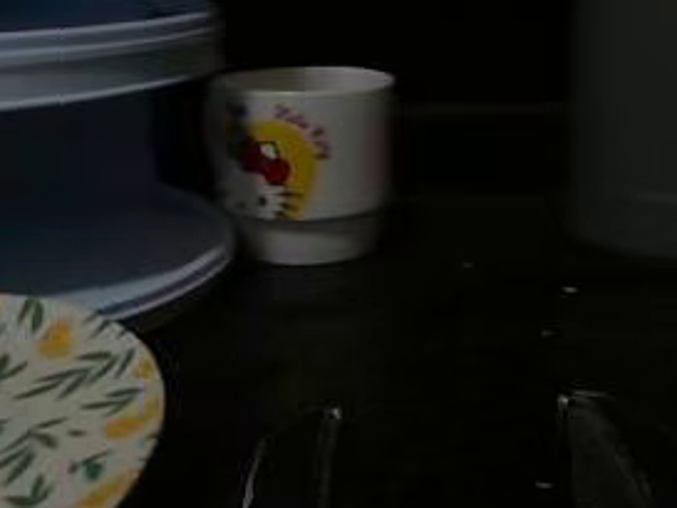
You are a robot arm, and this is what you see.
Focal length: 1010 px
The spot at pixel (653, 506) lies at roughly 81 mm from the camera.
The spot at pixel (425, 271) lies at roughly 458 mm from the camera.
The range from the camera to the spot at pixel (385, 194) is 479 mm.
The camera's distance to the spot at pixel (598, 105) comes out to 457 mm.
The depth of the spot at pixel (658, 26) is 423 mm.
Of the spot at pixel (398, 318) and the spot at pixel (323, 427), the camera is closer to the spot at pixel (323, 427).
